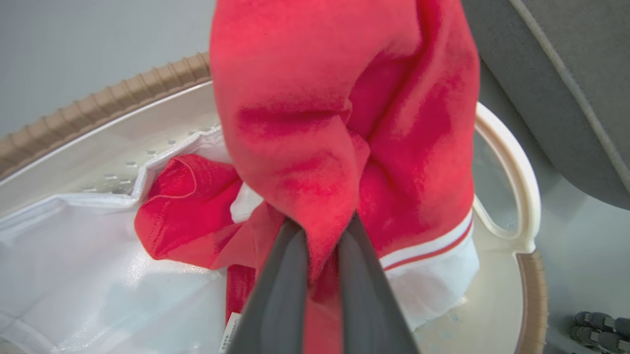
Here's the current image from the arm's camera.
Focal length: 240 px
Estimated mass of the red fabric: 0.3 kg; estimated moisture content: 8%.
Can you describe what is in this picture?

A gripper is holding a red and white piece of fabric over a pale basket with a white liner and more red cloth inside.

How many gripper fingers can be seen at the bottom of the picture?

Two

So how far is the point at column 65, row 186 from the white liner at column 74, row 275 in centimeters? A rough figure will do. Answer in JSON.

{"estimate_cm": 6}

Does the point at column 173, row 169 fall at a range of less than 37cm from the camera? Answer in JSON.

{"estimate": true}

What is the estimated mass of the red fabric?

The estimated mass of the red fabric is 0.3 kg.

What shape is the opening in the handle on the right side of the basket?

A rounded oval loop

